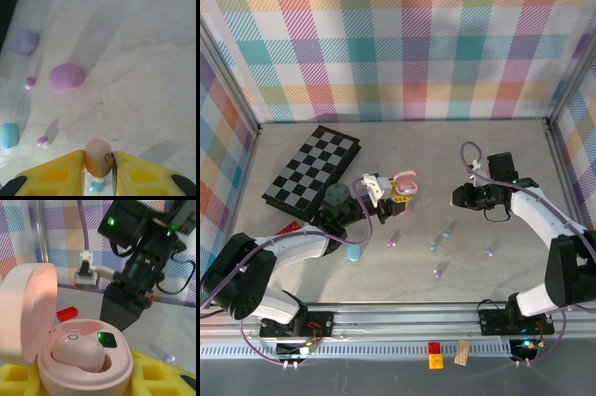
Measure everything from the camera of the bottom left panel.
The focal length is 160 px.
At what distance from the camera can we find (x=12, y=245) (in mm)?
609

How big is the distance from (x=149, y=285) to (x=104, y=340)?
19.4cm

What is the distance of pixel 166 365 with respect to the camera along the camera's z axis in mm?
69

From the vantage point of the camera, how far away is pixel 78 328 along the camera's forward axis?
9.1 cm

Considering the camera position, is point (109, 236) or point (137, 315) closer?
point (137, 315)

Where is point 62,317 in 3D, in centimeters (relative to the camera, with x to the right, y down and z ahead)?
(-10.9, 6.0, 49.2)

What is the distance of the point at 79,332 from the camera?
9.0 centimetres

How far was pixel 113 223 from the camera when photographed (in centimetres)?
24.6

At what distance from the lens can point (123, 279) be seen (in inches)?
8.88

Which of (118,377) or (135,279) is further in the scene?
(135,279)

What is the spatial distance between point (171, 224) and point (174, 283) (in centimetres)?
47.5

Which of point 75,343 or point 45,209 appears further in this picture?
point 45,209

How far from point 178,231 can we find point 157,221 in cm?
4.1

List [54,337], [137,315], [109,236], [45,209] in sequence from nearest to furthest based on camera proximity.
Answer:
[54,337]
[137,315]
[109,236]
[45,209]

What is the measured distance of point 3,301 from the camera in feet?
0.144

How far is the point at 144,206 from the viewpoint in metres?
0.239

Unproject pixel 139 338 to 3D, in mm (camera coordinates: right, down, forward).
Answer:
(111, 109, 440)

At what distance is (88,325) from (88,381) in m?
0.045

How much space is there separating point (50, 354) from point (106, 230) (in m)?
0.234

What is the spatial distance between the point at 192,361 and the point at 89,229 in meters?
0.580

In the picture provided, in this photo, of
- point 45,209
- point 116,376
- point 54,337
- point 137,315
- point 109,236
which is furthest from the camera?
point 45,209

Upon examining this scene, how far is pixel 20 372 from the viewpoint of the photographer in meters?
0.064

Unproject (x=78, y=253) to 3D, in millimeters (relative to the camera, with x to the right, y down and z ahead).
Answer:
(-92, -206, 735)
